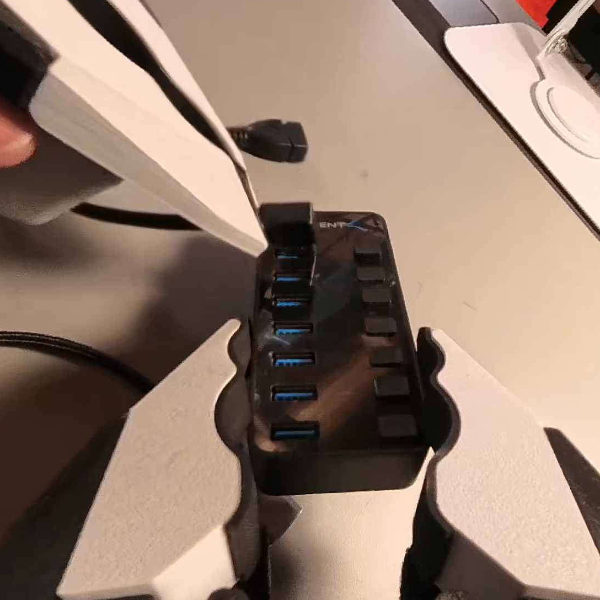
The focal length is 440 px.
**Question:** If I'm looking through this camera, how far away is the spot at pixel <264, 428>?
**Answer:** Approx. 11.4 centimetres

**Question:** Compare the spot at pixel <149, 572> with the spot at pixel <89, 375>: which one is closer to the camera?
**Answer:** The spot at pixel <149, 572>

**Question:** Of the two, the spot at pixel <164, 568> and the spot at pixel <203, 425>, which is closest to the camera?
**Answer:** The spot at pixel <164, 568>

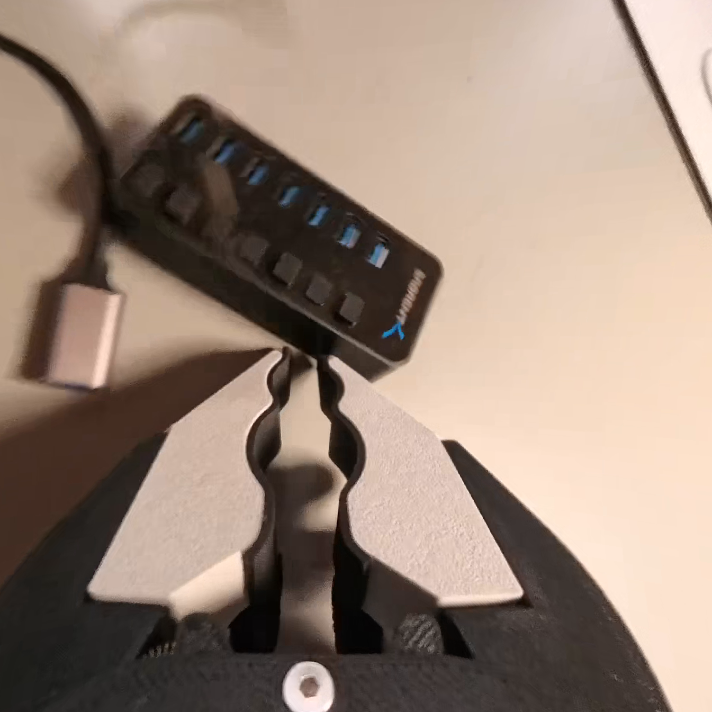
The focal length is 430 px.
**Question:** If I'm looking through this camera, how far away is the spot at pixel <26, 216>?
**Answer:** Approx. 13.1 centimetres

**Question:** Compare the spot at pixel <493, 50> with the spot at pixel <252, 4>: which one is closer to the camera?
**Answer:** The spot at pixel <252, 4>

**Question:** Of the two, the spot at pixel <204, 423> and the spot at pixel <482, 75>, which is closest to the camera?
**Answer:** The spot at pixel <204, 423>

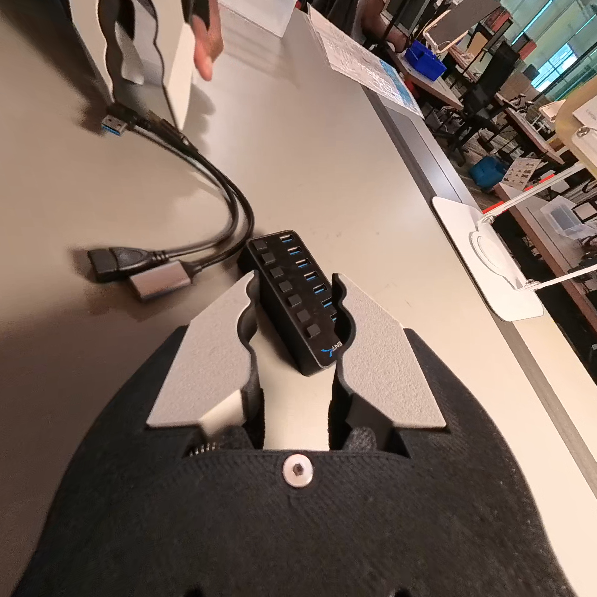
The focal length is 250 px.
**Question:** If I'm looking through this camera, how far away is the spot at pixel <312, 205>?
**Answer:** Approx. 27.2 centimetres

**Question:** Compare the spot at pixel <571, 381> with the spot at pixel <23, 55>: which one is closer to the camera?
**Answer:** The spot at pixel <23, 55>

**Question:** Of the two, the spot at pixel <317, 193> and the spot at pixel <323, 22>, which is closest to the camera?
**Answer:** The spot at pixel <317, 193>

